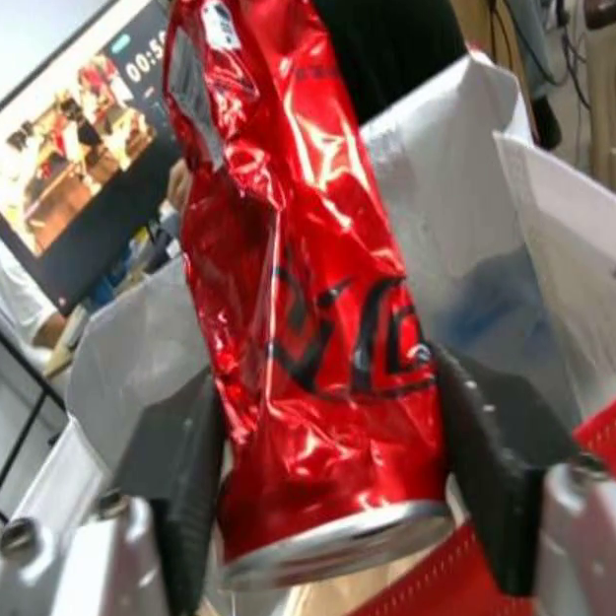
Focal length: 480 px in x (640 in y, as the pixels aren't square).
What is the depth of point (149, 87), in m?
1.185
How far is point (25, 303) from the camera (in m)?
1.737
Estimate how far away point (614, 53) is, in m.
1.248
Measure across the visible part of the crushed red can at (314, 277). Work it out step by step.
Real size ≈ 5.6 cm
Opposite edges: (192, 293), (403, 266)
Size in pixels = sqrt((403 - 192)^2 + (293 - 266)^2) = 213 px
